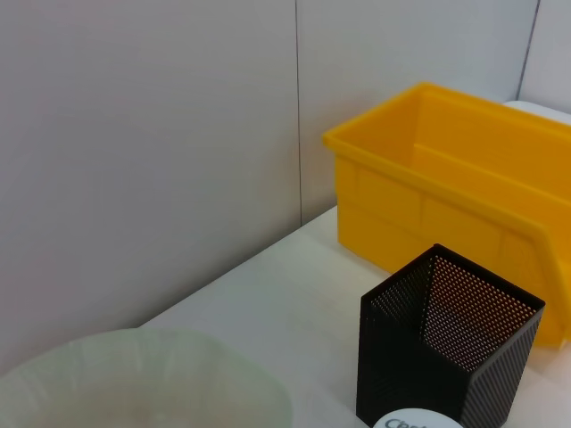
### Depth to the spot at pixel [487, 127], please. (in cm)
The spot at pixel [487, 127] sits about 46.8 cm away.

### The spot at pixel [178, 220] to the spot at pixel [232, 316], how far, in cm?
About 9.0 cm.

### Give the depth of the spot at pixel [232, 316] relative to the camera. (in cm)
About 44.5 cm from the camera.

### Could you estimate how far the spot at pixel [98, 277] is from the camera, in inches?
Roughly 16.2 in from the viewpoint.

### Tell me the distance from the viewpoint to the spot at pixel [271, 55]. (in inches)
Roughly 17.1 in.

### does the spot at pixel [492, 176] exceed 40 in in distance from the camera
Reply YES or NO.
NO

